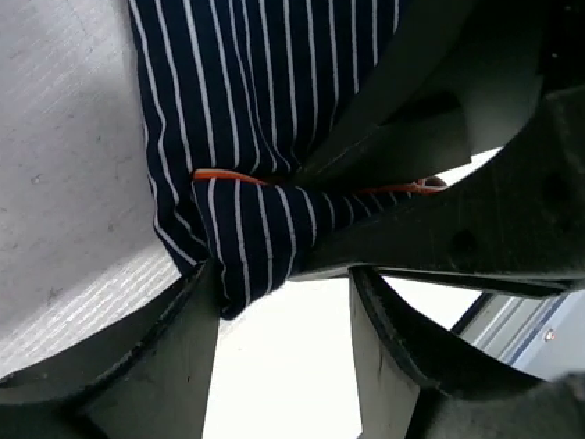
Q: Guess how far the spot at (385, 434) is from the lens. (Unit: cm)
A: Roughly 8.3 centimeters.
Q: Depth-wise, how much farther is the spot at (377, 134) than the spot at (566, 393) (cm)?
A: Roughly 9.0 centimeters.
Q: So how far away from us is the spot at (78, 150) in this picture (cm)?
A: Roughly 13.9 centimeters.
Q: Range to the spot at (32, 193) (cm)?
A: Roughly 13.6 centimeters.
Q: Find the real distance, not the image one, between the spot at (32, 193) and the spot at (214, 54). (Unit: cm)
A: Roughly 5.8 centimeters.
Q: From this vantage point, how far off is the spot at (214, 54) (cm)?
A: Roughly 14.3 centimeters.
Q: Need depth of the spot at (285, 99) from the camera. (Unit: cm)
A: Roughly 15.9 centimeters.
